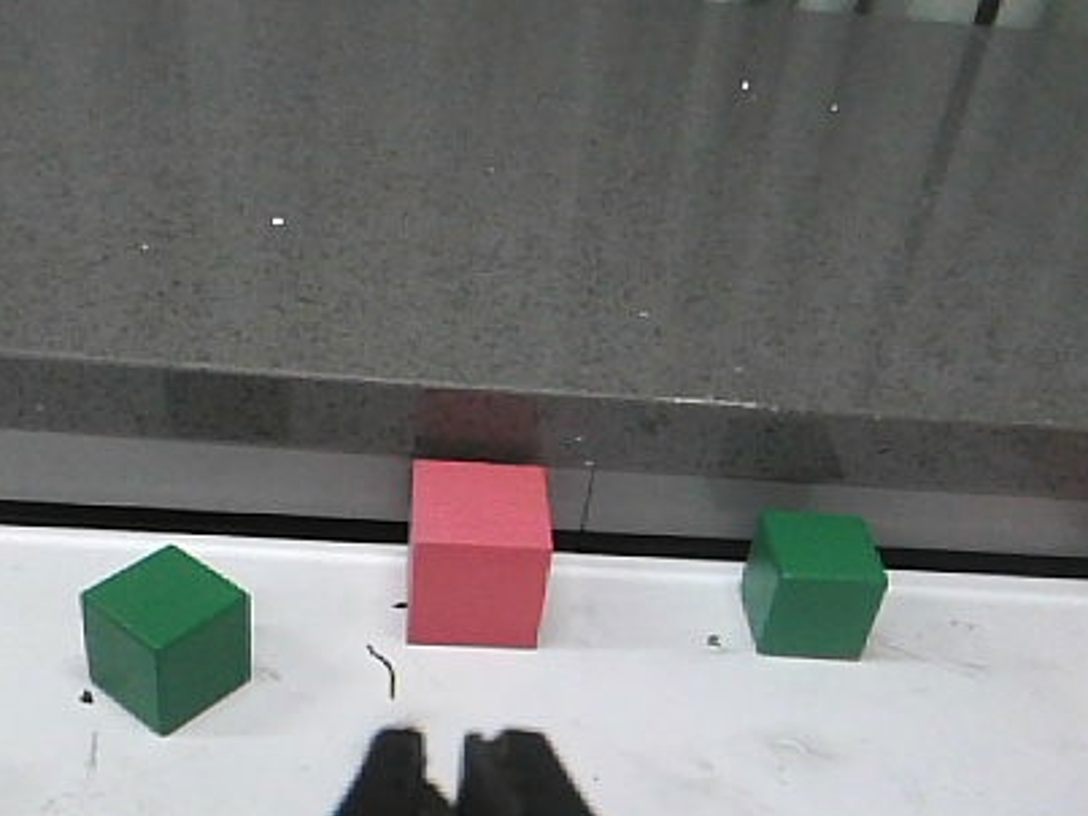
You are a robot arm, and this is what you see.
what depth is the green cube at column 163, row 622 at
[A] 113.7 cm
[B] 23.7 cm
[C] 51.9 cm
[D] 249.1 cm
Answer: C
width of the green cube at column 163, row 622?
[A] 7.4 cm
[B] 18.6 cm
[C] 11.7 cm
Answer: A
